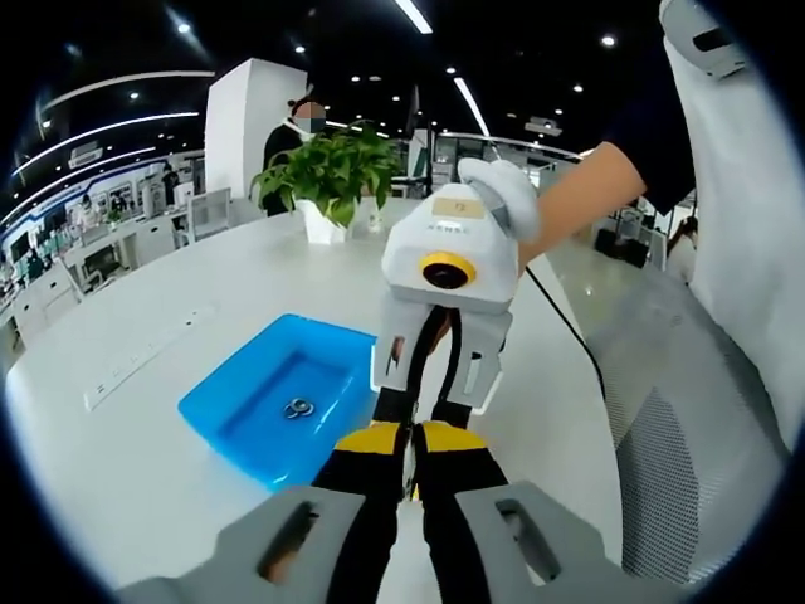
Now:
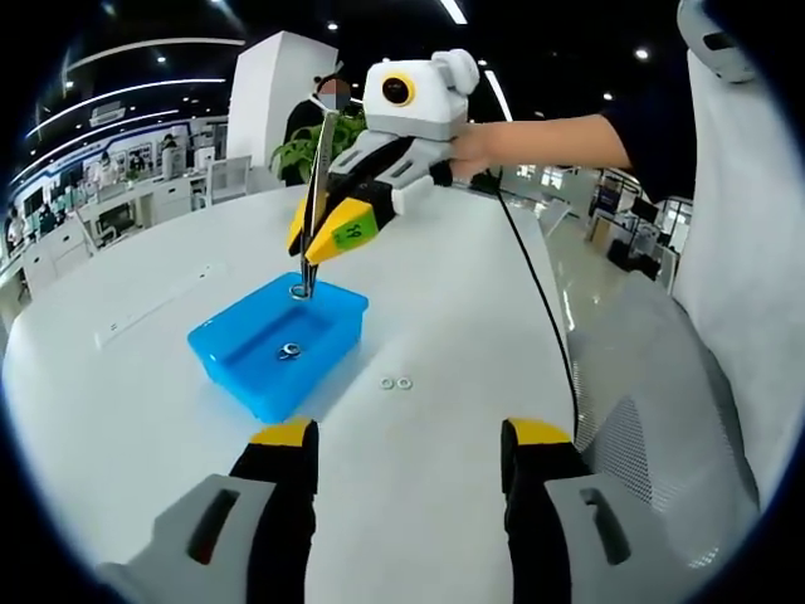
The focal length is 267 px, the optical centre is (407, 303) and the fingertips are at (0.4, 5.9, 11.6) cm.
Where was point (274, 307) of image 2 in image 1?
[273, 357]
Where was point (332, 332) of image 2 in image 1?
[342, 382]
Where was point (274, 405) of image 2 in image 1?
[289, 475]
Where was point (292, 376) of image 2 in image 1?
[305, 438]
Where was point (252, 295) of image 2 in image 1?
[247, 345]
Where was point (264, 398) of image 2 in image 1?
[275, 468]
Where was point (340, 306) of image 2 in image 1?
[345, 349]
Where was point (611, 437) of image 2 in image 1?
[645, 435]
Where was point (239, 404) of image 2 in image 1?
[246, 477]
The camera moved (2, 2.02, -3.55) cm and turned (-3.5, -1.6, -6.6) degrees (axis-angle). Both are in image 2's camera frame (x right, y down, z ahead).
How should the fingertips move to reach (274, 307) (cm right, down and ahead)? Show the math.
Match in image 1: (273, 357)
Lens distortion: too large to triangulate
Depth ≈ 29.8 cm
Right of the camera ≈ -16.3 cm
Down from the camera ≈ 0.5 cm
Offset = (right, down, depth) − fingertips = (-16.3, 0.5, 29.8) − (0.4, 5.9, 11.6) = (-16.7, -5.4, 18.2) cm
Between the fingers? no
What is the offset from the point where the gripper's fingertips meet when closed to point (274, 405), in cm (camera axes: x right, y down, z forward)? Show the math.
Match in image 1: (289, 475)
Lens distortion: too large to triangulate
Depth ≈ 17.9 cm
Right of the camera ≈ -10.4 cm
Down from the camera ≈ 8.0 cm
Offset = (right, down, depth) − fingertips = (-10.4, 8.0, 17.9) − (0.4, 5.9, 11.6) = (-10.8, 2.1, 6.3) cm
Between the fingers? no
